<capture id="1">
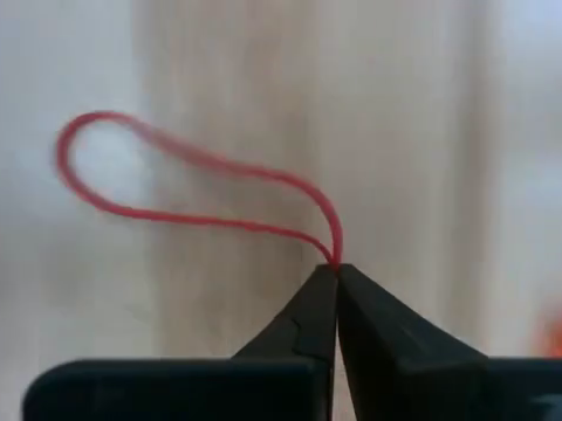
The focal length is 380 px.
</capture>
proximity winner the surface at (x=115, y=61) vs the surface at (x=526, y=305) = surface at (x=115, y=61)
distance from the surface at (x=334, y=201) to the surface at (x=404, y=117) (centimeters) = 3
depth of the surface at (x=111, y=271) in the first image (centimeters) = 11
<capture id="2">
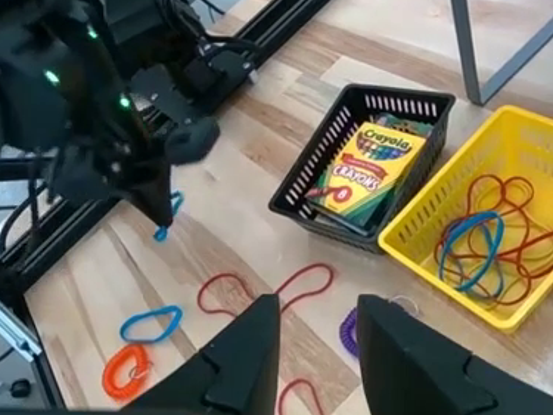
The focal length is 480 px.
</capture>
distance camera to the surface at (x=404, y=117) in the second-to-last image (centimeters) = 11
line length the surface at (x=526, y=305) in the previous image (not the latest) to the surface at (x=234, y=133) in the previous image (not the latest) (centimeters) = 11
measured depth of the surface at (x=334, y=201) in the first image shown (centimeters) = 11
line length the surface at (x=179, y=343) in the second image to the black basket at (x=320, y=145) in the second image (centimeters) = 23
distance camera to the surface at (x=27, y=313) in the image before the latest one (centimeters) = 11
